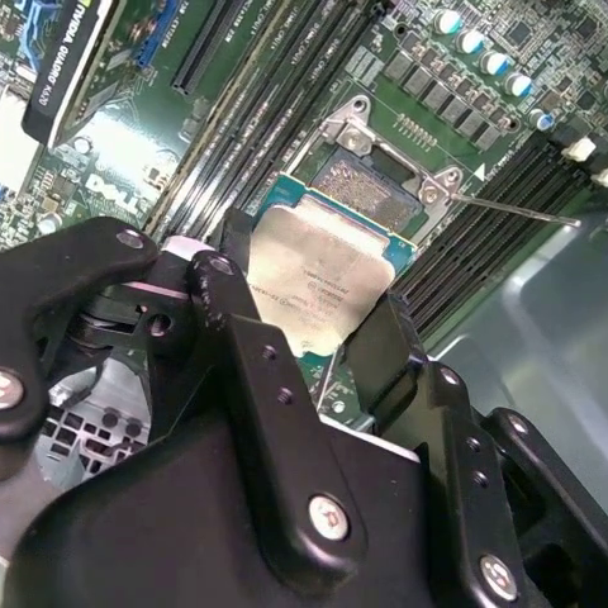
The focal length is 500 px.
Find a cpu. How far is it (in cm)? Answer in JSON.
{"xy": [323, 272], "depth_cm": 14.2}
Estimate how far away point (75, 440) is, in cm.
31.6
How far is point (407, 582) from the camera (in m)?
0.067
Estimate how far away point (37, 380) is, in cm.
6.4
